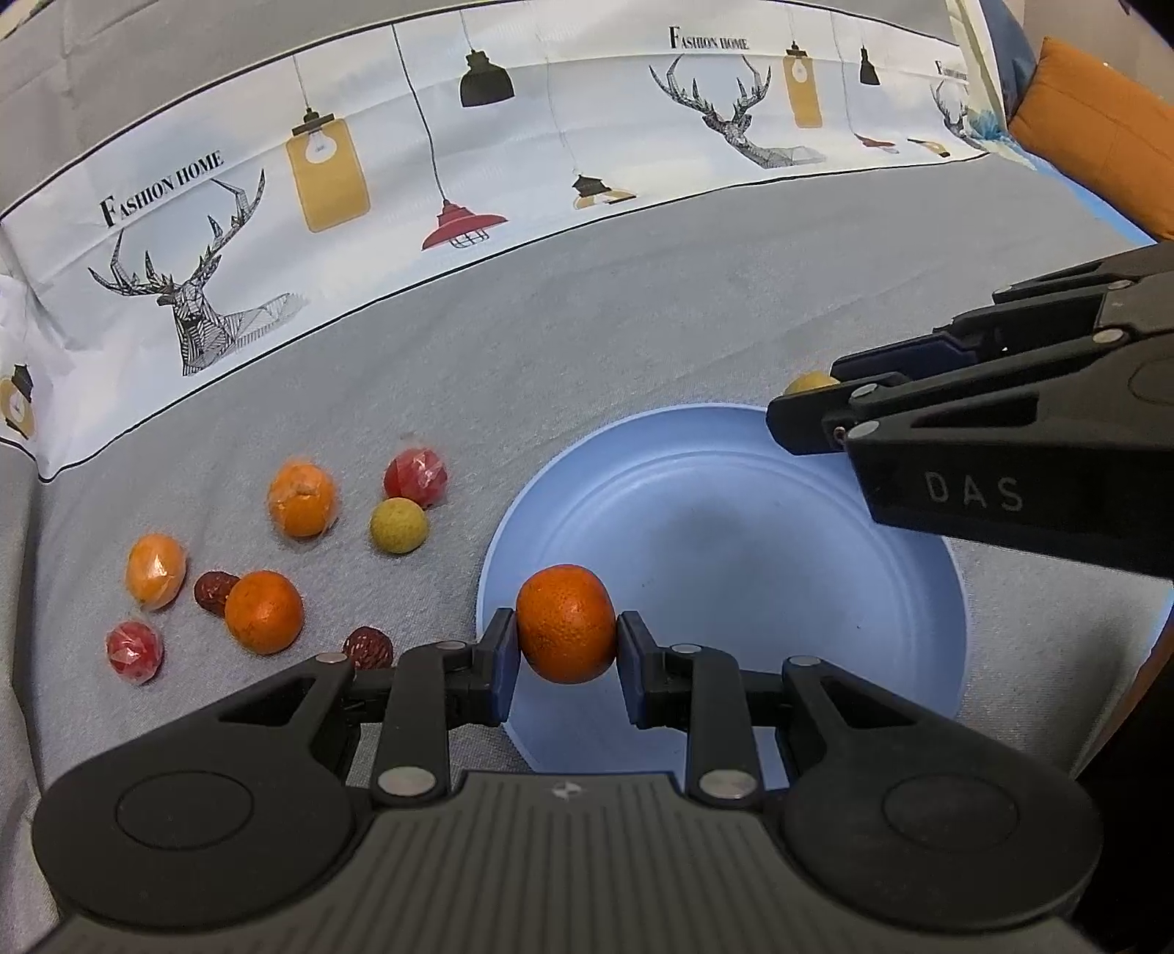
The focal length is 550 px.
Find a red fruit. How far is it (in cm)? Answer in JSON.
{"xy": [417, 475], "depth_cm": 25.4}
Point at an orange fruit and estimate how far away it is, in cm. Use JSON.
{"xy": [564, 604], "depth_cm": 14.2}
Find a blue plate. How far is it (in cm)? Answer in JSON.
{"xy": [743, 548], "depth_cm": 23.1}
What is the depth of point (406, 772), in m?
0.062
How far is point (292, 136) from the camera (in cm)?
37.5
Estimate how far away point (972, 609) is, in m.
0.199
